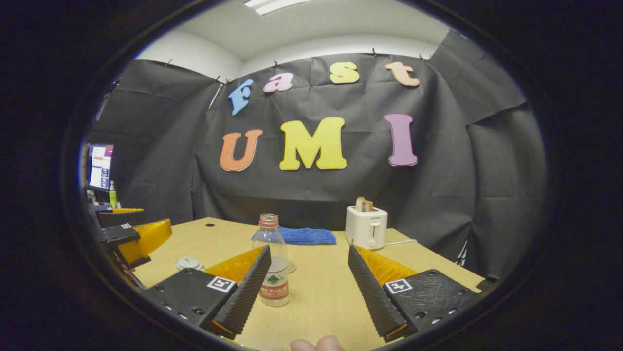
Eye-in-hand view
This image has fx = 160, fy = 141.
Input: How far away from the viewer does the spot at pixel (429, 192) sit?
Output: About 59.1 cm
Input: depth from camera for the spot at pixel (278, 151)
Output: About 85.2 cm
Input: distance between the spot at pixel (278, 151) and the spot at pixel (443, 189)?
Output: About 91.6 cm
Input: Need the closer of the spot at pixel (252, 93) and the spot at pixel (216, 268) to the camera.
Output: The spot at pixel (216, 268)
